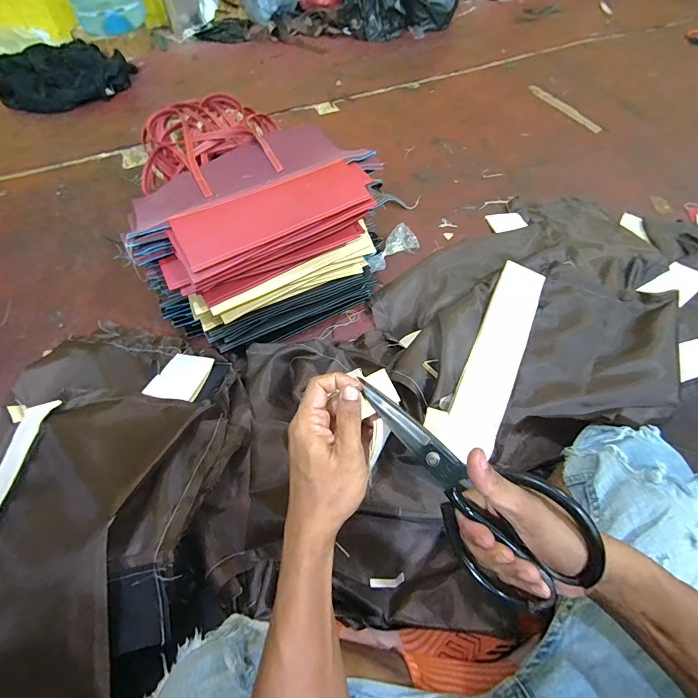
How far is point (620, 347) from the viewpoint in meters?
0.63

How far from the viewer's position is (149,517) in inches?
16.88

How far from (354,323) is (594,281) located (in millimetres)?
479

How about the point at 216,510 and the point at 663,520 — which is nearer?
the point at 663,520

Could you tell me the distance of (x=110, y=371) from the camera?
65.6 cm

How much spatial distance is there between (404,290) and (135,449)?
55.5cm

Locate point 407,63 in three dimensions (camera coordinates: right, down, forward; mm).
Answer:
(243, -1193, 1552)

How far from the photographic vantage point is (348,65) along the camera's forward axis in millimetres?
1560

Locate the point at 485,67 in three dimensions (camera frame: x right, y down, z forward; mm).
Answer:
(551, -1138, 1503)

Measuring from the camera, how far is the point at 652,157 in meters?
1.15

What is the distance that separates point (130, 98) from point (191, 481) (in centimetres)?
160.8

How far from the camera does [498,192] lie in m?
1.02

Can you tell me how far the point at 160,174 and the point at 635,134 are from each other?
1.48 meters

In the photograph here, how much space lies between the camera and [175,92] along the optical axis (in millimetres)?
1438

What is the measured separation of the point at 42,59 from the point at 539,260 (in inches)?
73.70

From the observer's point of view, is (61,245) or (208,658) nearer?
(208,658)

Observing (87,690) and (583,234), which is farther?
(583,234)

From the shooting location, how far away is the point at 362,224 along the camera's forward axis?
2.255 ft

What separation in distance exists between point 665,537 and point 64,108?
204.3cm

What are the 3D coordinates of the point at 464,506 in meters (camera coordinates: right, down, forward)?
(0.092, 0.126, 0.297)

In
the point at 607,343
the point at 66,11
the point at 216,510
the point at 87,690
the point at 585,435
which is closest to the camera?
the point at 87,690

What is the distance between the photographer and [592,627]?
1.096ft

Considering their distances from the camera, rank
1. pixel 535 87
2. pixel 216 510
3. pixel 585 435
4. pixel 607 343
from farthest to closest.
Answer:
pixel 535 87
pixel 607 343
pixel 216 510
pixel 585 435
